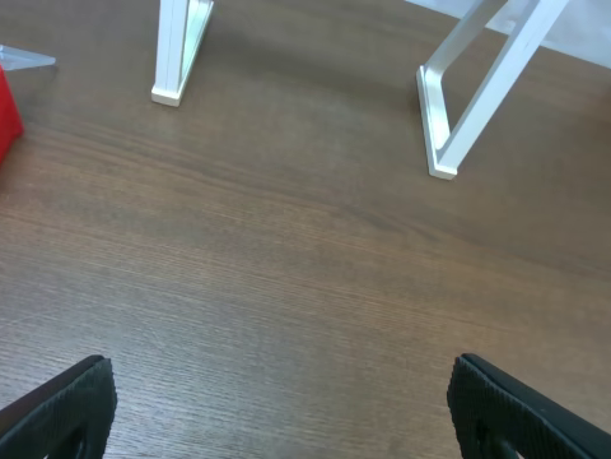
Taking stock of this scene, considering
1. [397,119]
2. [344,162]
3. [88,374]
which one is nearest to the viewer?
[88,374]

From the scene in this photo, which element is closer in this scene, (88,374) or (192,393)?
(88,374)

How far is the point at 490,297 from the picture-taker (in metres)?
0.380

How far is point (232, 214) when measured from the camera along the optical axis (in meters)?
0.343

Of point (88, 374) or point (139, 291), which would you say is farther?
point (139, 291)

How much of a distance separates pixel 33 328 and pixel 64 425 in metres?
0.219

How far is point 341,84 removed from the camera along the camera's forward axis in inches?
18.76

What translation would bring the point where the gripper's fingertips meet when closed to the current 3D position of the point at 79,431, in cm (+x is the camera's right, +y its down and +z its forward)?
(-4.2, 1.1, -1.5)

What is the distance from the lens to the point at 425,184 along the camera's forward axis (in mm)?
431

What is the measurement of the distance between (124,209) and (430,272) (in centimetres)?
26.3

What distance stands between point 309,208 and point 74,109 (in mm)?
222

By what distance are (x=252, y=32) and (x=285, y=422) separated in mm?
412

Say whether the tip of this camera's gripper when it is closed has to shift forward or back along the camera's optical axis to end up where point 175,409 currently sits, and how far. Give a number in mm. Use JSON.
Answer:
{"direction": "forward", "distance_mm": 157}

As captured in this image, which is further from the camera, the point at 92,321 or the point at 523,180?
the point at 523,180

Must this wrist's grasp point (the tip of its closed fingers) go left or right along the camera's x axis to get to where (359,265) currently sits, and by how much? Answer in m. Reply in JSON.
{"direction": "right", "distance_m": 0.051}

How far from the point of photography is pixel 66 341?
0.257m

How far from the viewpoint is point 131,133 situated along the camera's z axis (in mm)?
355

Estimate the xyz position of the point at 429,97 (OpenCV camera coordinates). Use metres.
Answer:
(0.142, -0.152, 0.488)

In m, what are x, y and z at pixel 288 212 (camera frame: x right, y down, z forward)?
(-0.015, -0.015, 0.362)

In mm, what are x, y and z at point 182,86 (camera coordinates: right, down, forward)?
(-115, -134, 384)

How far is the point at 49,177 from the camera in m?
0.310

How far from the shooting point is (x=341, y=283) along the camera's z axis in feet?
1.117

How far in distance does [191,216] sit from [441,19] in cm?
50.7

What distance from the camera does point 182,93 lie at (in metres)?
0.392

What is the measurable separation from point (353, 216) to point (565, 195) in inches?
10.94

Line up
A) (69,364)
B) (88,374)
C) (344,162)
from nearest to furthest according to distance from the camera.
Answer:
(88,374) → (69,364) → (344,162)

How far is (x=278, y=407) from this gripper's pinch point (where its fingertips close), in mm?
198
